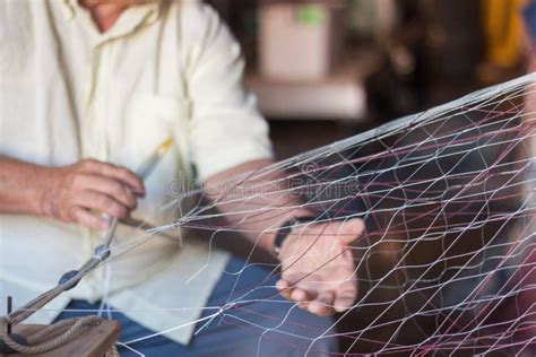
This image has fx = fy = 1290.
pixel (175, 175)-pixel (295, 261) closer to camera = pixel (295, 261)
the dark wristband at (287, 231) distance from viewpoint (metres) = 1.88
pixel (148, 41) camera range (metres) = 2.05
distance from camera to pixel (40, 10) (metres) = 1.95
